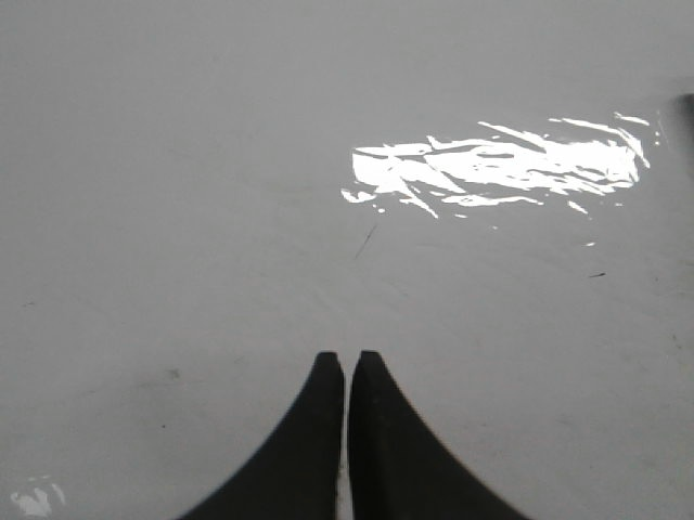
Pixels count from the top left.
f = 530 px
camera depth of the point at (104, 441)	7.1 inches.
camera depth of the point at (90, 156)	8.6 inches.
camera depth of the point at (677, 151)	9.1 inches.
camera depth of the point at (401, 324)	7.7 inches.
